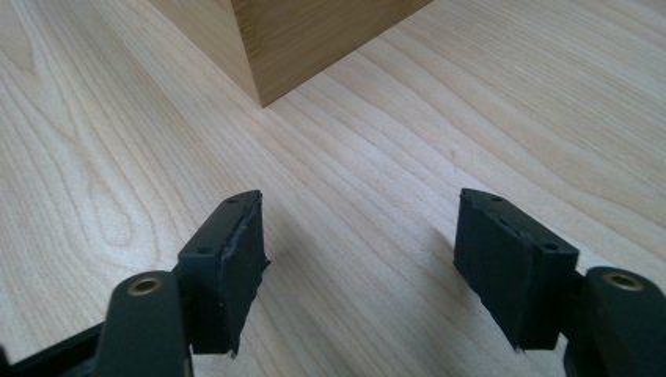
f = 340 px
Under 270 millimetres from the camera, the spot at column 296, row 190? yes
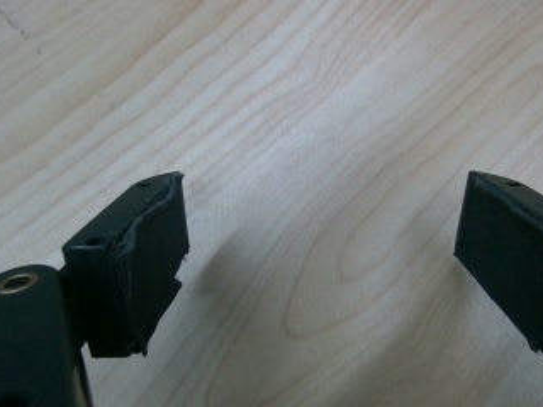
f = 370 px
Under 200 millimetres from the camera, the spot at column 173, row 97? yes
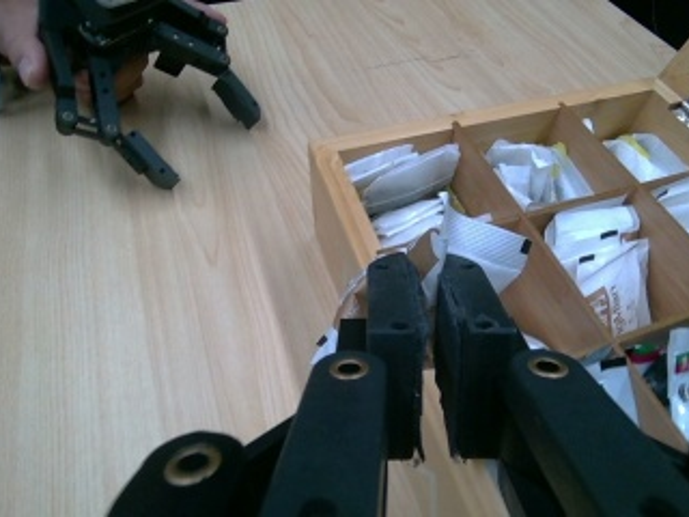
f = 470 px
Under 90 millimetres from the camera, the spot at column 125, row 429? no
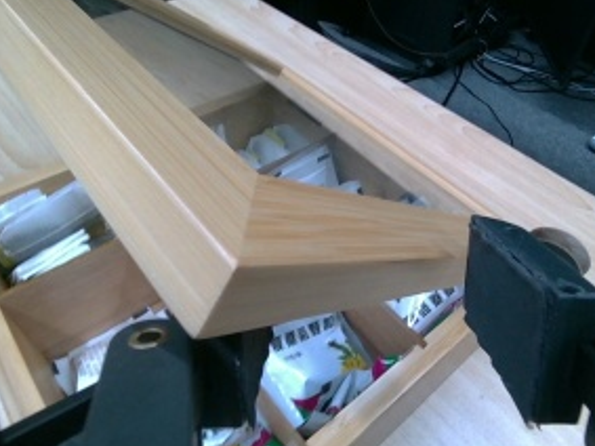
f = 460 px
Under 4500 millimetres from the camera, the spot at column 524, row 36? yes
